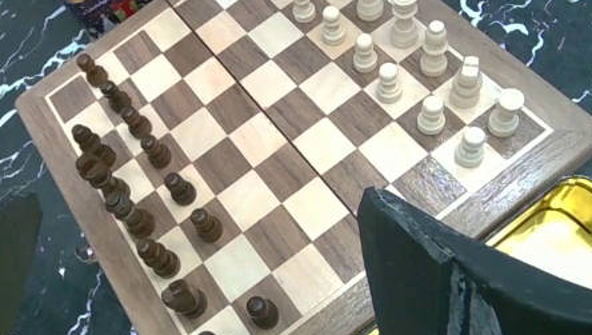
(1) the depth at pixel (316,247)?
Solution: About 342mm.
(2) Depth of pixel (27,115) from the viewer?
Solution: Roughly 416mm from the viewpoint.
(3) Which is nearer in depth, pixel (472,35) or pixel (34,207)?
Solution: Pixel (34,207), by the look of it.
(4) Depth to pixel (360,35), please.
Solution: About 366mm from the camera.
